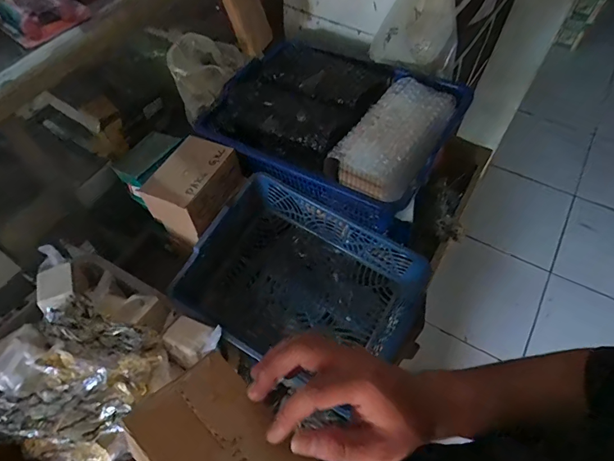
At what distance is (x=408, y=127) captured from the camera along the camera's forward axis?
571 millimetres

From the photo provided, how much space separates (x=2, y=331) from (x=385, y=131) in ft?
1.949

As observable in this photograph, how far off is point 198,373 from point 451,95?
20.69 inches

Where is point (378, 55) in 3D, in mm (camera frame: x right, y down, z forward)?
(107, -261, 624)

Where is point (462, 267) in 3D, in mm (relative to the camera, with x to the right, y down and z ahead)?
(479, 114, 1302)

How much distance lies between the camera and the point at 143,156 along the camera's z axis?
0.610 m

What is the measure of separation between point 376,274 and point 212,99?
1.199 feet

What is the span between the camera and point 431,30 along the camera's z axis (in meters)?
0.645

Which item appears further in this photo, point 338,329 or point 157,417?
point 338,329

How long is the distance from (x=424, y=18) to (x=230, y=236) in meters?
0.451

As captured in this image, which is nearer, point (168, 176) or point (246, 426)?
point (246, 426)

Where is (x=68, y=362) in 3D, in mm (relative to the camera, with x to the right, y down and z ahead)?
(-280, 155, 473)

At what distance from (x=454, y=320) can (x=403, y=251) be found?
0.915 m

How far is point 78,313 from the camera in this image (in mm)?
518

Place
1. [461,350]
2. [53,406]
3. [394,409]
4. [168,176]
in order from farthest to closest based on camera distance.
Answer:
1. [461,350]
2. [168,176]
3. [53,406]
4. [394,409]

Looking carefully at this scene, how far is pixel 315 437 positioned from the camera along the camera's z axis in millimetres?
268

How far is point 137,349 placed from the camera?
490 mm

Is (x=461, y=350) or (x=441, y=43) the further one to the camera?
(x=461, y=350)

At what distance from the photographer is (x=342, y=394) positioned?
27.4cm

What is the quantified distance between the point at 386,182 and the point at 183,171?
0.891 feet

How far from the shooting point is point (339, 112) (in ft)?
1.945

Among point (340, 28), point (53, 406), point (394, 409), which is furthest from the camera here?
point (340, 28)

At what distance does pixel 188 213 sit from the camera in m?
0.530
